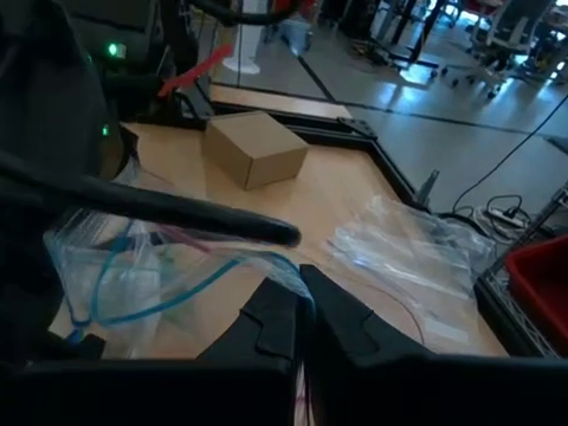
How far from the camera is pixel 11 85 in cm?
13.0

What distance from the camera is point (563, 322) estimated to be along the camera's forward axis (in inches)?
43.30

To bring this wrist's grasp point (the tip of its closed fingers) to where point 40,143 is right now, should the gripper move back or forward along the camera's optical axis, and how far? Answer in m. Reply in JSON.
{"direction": "forward", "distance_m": 0.020}

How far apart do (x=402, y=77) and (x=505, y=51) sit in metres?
1.323

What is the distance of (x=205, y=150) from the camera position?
545mm

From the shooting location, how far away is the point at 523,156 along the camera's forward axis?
123.10 inches

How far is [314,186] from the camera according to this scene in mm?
565

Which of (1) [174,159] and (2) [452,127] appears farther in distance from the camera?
(2) [452,127]

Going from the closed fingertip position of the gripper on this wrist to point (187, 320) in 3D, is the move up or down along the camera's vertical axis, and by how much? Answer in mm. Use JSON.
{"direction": "down", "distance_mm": 76}

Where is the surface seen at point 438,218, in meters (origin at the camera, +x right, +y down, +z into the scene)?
(0.208, 0.007, 0.538)

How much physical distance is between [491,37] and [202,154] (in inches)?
185.28

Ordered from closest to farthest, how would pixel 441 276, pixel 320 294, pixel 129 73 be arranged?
pixel 320 294 → pixel 129 73 → pixel 441 276

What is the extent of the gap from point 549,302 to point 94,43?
134.7cm

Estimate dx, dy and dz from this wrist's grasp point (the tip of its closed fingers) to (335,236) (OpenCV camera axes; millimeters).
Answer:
(61, 10, 377)

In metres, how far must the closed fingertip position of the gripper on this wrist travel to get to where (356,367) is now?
0.054

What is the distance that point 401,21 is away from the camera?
4.219 m

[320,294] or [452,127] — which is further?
[452,127]

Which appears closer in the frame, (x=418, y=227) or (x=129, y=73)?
(x=129, y=73)

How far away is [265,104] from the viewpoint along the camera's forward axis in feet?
2.420

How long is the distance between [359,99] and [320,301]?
3.257m

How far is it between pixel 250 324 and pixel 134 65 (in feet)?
0.631

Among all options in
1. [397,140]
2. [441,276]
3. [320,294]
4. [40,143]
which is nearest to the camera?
[320,294]

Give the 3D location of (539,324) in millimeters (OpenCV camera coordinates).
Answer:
(715, 315, 1129)

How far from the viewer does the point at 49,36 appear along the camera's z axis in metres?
0.136

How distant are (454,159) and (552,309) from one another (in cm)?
179.7

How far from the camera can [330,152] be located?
663 millimetres

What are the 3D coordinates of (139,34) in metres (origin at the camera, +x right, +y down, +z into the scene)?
(-0.083, -0.102, 0.213)
